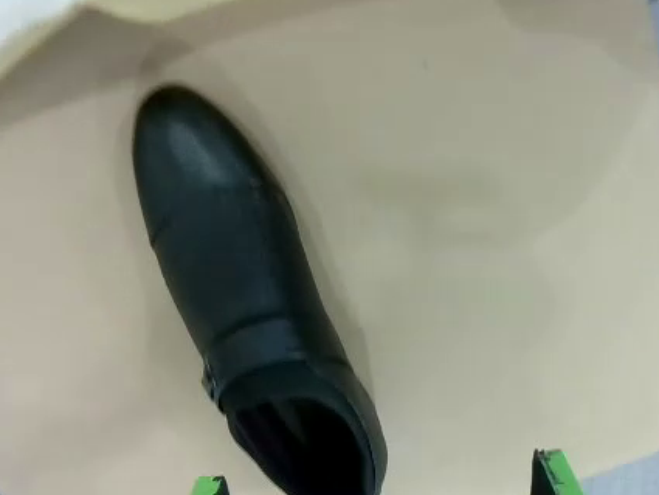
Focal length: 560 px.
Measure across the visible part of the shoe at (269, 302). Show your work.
Real size ≈ 7.3 cm
Edge pixels: (191, 336), (314, 284)
Size in the image = sqrt((314 - 191)^2 + (336 - 284)^2) = 134 px
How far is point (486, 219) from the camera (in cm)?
34.8
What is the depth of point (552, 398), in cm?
40.3
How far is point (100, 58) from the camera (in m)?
0.289
